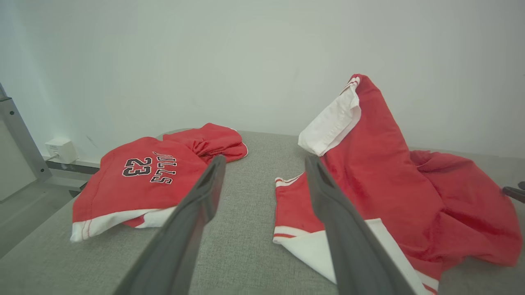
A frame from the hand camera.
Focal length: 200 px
the garment at x=146, y=176 depth from viewpoint (m) = 0.248
the small white box physical width (m) = 0.095
the small white box observed depth (m) = 0.728
